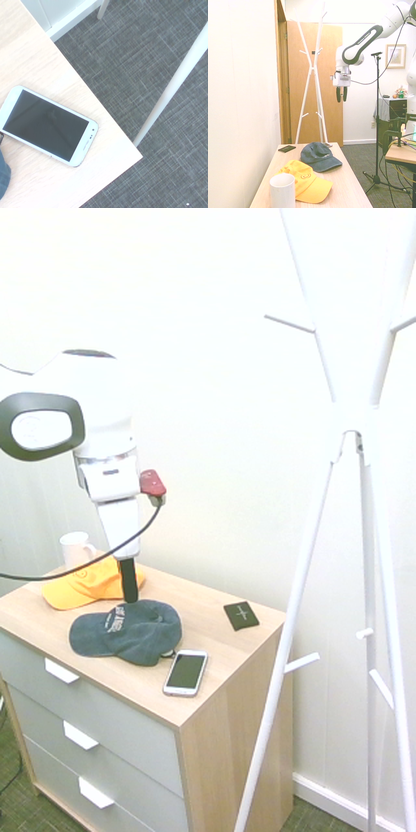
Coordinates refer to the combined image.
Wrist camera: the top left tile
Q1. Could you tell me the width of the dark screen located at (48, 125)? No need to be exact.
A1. 6 cm

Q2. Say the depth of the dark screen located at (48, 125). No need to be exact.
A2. 43 cm

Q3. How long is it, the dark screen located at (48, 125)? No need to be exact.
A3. 10 cm

